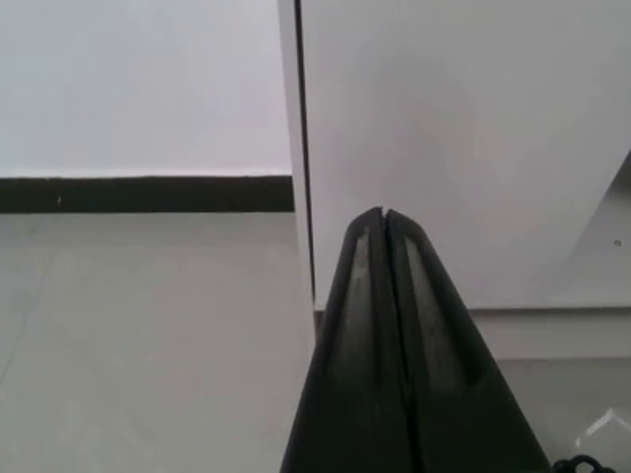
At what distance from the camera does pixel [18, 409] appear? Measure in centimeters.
54.3 centimeters
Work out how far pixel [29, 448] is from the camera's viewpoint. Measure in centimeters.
52.0 centimeters
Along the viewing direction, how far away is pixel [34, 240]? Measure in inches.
26.3 inches
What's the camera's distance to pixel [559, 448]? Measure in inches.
20.0 inches
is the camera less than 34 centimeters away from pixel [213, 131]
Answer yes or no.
No
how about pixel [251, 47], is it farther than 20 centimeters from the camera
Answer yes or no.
Yes
